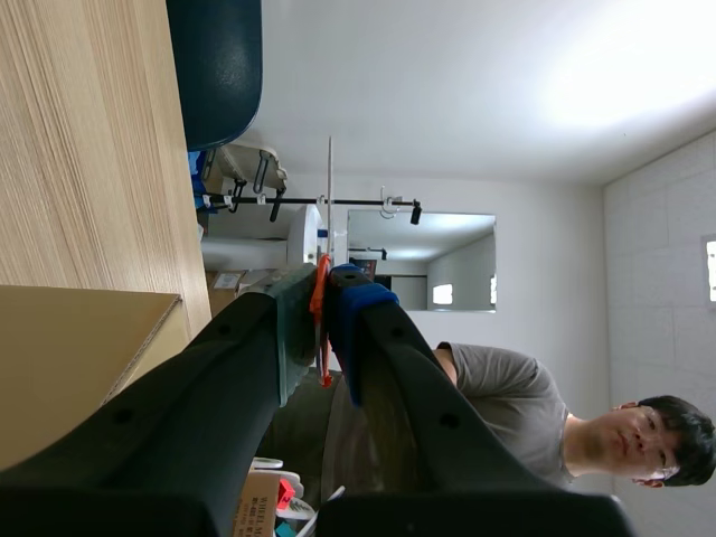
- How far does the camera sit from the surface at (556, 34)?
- 1296 millimeters.
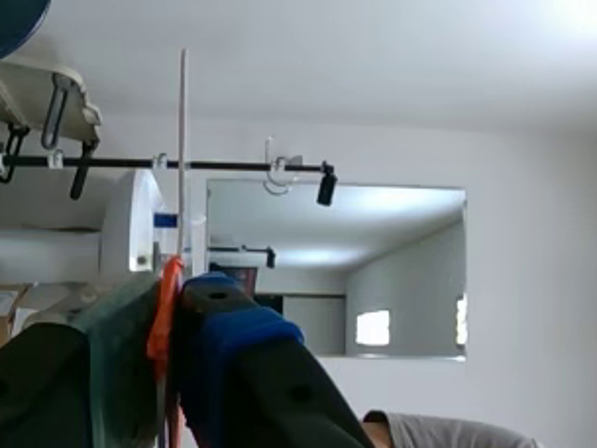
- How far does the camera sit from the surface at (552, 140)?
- 2641 millimeters.
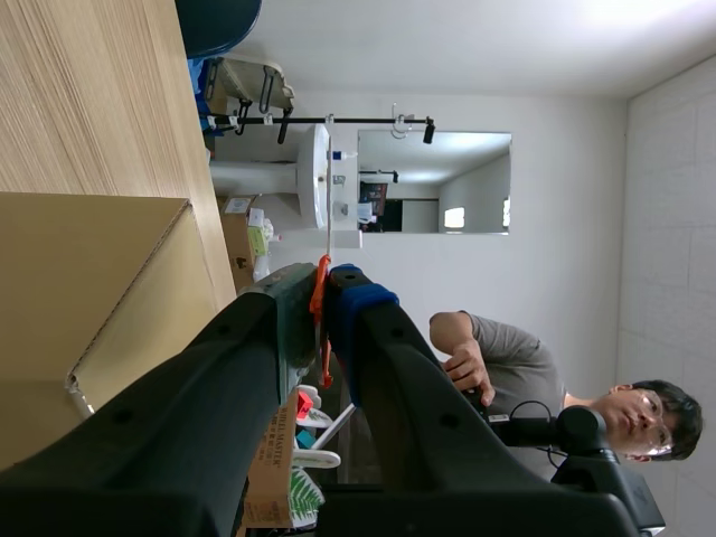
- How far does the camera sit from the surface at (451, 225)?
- 2789 millimeters.
